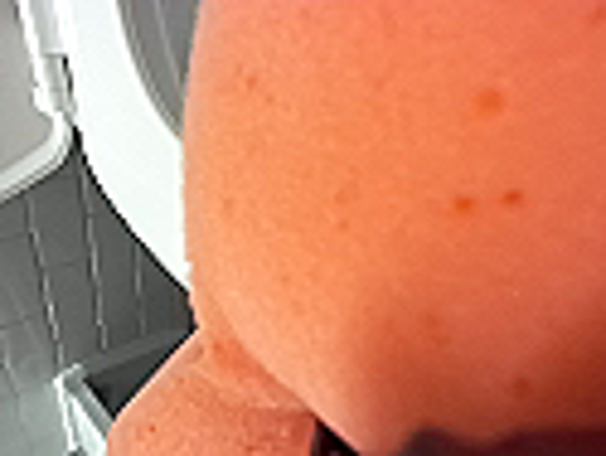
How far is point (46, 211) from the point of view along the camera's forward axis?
633 mm

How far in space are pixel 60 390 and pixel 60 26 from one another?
0.77 metres

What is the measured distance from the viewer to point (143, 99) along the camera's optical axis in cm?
25.9

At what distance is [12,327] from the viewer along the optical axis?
2.248 feet

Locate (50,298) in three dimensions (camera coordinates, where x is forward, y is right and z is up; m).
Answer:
(0.709, -0.430, -0.120)

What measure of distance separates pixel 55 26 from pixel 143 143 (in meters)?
0.10

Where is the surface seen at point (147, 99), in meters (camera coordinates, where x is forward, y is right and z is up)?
(0.257, -0.095, 0.078)

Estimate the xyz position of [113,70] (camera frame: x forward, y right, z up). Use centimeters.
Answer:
(26.8, -12.1, 10.1)

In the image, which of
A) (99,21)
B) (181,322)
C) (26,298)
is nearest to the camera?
(99,21)

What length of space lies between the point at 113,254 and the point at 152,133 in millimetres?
565

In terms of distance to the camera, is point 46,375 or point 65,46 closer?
point 65,46

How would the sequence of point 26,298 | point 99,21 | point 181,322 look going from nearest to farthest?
point 99,21 → point 26,298 → point 181,322

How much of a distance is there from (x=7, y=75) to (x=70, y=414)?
743 millimetres

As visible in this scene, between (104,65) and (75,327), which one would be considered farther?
(75,327)

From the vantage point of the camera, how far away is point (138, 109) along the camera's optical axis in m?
0.27

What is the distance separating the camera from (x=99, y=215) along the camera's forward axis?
2.306 ft

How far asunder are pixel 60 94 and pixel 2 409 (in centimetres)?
71.1

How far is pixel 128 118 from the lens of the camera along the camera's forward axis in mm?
275

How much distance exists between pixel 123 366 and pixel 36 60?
0.72 m

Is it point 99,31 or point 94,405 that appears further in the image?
point 94,405

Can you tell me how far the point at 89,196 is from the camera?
2.207ft

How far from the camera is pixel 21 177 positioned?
0.31 m

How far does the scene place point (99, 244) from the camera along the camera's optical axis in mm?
729
